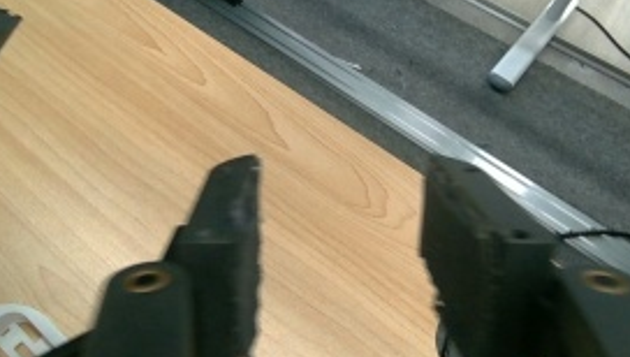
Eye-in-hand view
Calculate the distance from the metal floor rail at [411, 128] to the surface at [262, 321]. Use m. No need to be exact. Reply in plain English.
The direct distance between the metal floor rail at [411, 128] and the surface at [262, 321] works out to 0.96 metres.
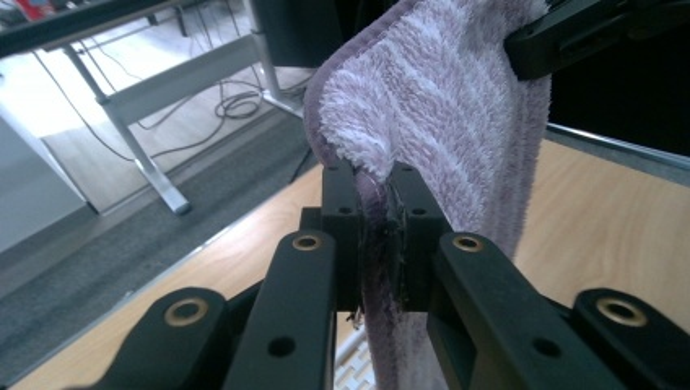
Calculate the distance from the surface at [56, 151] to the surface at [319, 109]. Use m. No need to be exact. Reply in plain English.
The direct distance between the surface at [56, 151] and the surface at [319, 109] works out to 2.35 metres.
